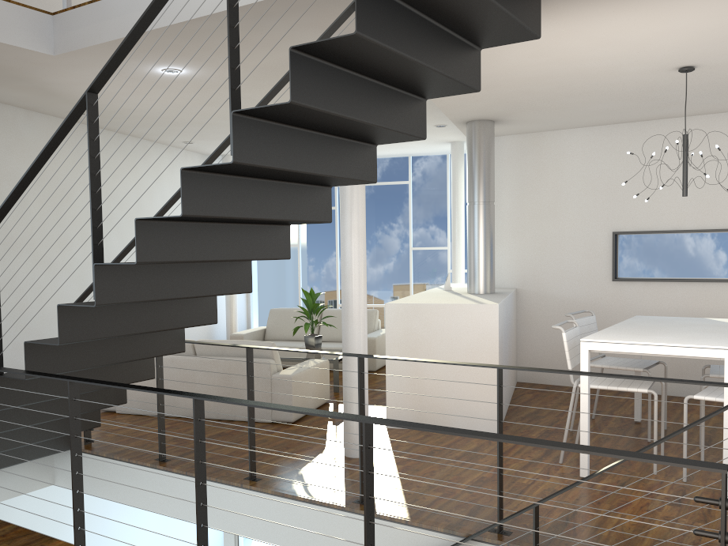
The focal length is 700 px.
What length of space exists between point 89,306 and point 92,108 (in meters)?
0.77

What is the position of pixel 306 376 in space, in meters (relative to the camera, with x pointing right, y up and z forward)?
(-0.42, -0.75, 5.06)

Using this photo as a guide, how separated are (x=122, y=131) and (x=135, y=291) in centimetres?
453

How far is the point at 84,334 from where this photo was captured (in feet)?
9.73

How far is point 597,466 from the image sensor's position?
12.5ft

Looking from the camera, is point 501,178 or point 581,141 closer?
point 581,141

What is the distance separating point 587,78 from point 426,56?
214 cm

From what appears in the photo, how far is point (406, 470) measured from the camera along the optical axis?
3782mm

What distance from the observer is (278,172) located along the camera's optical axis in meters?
2.62

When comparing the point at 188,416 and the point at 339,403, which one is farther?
the point at 339,403

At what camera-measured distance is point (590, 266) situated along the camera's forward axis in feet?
19.4

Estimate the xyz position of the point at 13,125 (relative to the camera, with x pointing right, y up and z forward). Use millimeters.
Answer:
(-2829, 1193, 5685)

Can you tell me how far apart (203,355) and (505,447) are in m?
2.26

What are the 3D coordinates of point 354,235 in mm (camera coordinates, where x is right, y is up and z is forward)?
(-54, 210, 3986)

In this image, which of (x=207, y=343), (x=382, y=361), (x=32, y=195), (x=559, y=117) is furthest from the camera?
(x=382, y=361)

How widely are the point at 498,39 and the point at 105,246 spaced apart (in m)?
5.13

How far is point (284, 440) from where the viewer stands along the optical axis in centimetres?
442

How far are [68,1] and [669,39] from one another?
3.43m

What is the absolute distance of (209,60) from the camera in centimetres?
443

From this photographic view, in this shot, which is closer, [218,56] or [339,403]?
[218,56]

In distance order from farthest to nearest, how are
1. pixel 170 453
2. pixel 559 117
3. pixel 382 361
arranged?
1. pixel 382 361
2. pixel 559 117
3. pixel 170 453

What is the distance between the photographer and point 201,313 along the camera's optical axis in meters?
3.55

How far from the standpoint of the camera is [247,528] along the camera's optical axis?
3.59 meters
